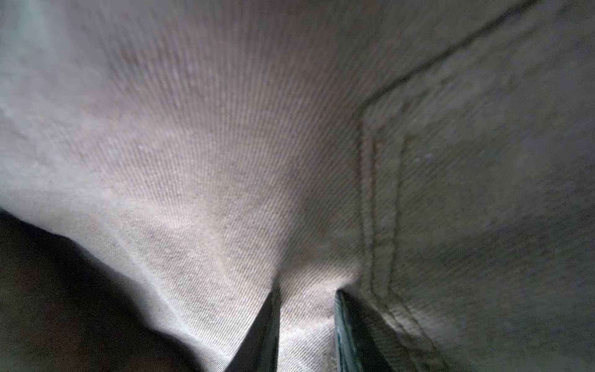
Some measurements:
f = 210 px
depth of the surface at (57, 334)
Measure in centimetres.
About 11.3 cm
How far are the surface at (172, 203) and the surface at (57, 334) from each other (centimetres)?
About 11.0 cm
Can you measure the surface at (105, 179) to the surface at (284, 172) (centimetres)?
About 7.4 cm
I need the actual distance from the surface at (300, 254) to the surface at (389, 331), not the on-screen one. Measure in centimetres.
About 4.5 cm
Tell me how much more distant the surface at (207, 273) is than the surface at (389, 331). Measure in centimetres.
About 2.6 cm
